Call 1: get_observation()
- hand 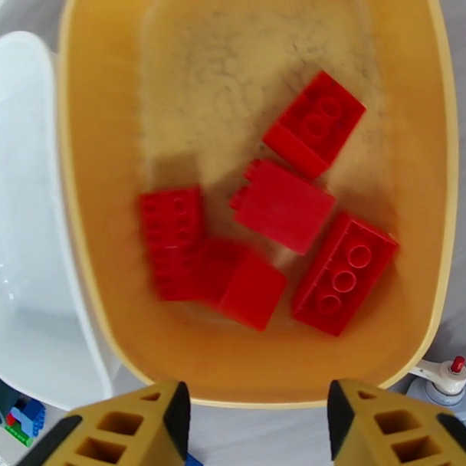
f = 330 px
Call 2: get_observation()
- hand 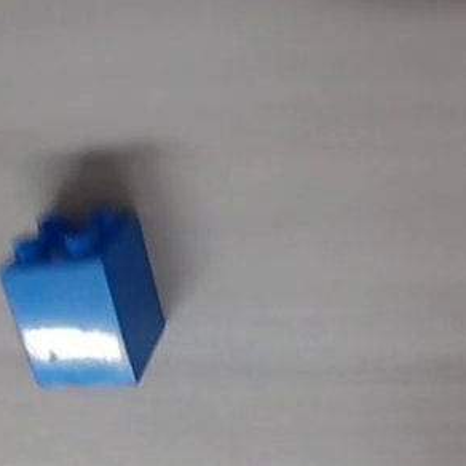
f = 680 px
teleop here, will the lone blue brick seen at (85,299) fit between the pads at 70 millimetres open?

yes

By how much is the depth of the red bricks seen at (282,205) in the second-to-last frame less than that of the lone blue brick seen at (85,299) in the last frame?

29 millimetres

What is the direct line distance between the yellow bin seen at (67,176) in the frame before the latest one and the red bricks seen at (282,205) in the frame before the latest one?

97 millimetres

